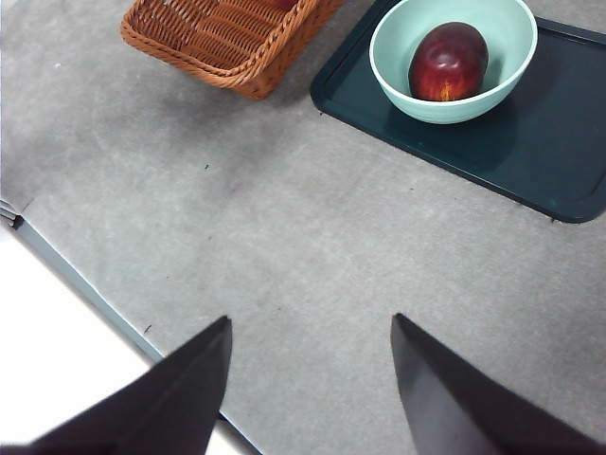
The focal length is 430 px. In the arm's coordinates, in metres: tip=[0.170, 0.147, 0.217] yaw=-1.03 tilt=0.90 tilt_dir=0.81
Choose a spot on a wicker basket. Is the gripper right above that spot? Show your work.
Wicker basket: at (239, 45)
Going straight down, the gripper lands at: (400, 400)
Offset right in the image ≈ -0.137 m
Offset up in the image ≈ 0.357 m
Image right, in the arm's axes = (cos(yaw), sin(yaw)) = (cos(-1.03), sin(-1.03)) = (0.515, -0.857)
Image up, in the arm's axes = (-sin(yaw), cos(yaw)) = (0.857, 0.515)
Move = offset right × image right + offset up × image up = -0.137 × (0.515, -0.857) + 0.357 × (0.857, 0.515) = (0.235, 0.301) m
Target = tip + move = (0.170, 0.147) + (0.235, 0.301) = (0.405, 0.448) m
Distance to move = √(0.235² + 0.301²) = 0.382 m
Lined up (within 0.02 m)? 0.382 ≥ 0.02, so no
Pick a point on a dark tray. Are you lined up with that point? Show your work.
Dark tray: at (535, 151)
Going straight down, the gripper lands at: (400, 400)
Offset right in the image ≈ 0.118 m
Offset up in the image ≈ 0.174 m
Image right, in the arm's axes = (cos(yaw), sin(yaw)) = (cos(-1.03), sin(-1.03)) = (0.515, -0.857)
Image up, in the arm's axes = (-sin(yaw), cos(yaw)) = (0.857, 0.515)
Move = offset right × image right + offset up × image up = 0.118 × (0.515, -0.857) + 0.174 × (0.857, 0.515) = (0.210, -0.012) m
Target = tip + move = (0.170, 0.147) + (0.210, -0.012) = (0.380, 0.135) m
Distance to move = √(0.210² + (-0.012)²) = 0.210 m
Lined up (within 0.02 m)? 0.210 ≥ 0.02, so no
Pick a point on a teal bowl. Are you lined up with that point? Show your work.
Teal bowl: at (506, 23)
Going straight down, the gripper lands at: (400, 400)
Offset right in the image ≈ 0.111 m
Offset up in the image ≈ 0.262 m
Image right, in the arm's axes = (cos(yaw), sin(yaw)) = (cos(-1.03), sin(-1.03)) = (0.515, -0.857)
Image up, in the arm's axes = (-sin(yaw), cos(yaw)) = (0.857, 0.515)
Move = offset right × image right + offset up × image up = 0.111 × (0.515, -0.857) + 0.262 × (0.857, 0.515) = (0.282, 0.040) m
Target = tip + move = (0.170, 0.147) + (0.282, 0.040) = (0.452, 0.187) m
Distance to move = √(0.282² + 0.040²) = 0.285 m
Lined up (within 0.02 m)? 0.285 ≥ 0.02, so no
